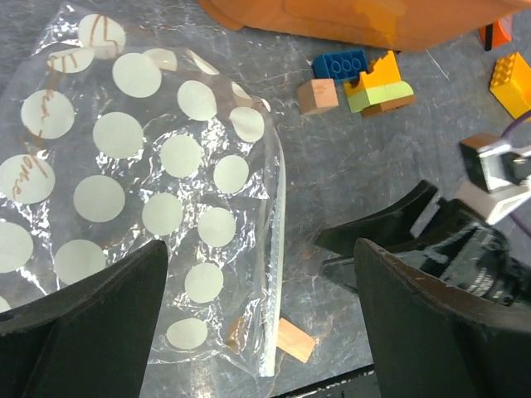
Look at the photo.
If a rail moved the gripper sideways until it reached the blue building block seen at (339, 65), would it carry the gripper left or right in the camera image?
right

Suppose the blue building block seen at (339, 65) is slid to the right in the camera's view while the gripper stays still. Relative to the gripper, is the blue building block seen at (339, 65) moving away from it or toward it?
away from it

